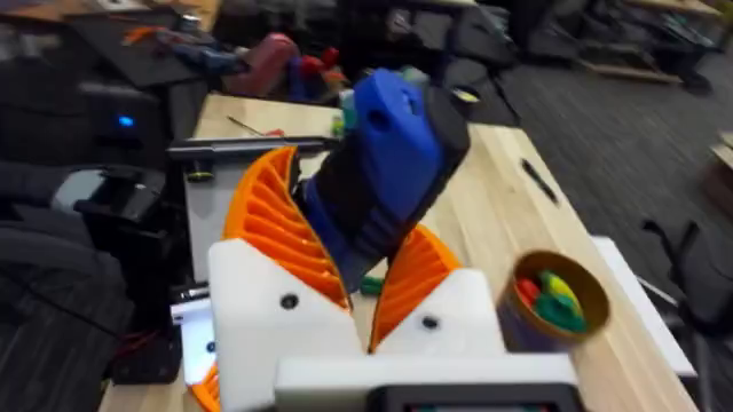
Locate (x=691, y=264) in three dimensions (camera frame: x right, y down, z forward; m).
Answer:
(1.093, 0.222, 1.430)

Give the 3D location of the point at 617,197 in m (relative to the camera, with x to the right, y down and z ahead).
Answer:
(1.382, -0.016, 2.349)

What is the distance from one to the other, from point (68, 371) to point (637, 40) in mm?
4722

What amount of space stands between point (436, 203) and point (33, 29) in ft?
3.794

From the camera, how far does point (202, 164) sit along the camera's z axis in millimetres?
349

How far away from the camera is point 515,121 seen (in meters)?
2.796

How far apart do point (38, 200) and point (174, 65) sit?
725 mm

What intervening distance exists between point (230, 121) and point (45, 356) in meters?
0.905

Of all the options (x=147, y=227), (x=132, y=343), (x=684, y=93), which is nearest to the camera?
(x=147, y=227)

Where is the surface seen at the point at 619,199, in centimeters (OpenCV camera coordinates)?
(137.8, -0.3, 233.1)

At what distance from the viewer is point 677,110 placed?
3544mm

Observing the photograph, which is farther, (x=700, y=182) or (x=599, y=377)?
(x=700, y=182)

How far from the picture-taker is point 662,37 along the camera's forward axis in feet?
12.579

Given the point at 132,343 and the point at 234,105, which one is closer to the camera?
the point at 132,343

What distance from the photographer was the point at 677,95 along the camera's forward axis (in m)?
3.840

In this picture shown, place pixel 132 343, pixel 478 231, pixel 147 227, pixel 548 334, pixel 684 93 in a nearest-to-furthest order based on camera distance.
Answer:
1. pixel 147 227
2. pixel 132 343
3. pixel 548 334
4. pixel 478 231
5. pixel 684 93

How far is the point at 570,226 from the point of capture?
86.5 cm

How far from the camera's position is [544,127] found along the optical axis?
282.7cm

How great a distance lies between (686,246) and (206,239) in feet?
5.557

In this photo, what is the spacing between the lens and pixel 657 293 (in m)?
1.797

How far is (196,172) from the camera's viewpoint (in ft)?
1.139

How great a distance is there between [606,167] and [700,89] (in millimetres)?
2434

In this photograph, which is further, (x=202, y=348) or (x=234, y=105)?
(x=234, y=105)
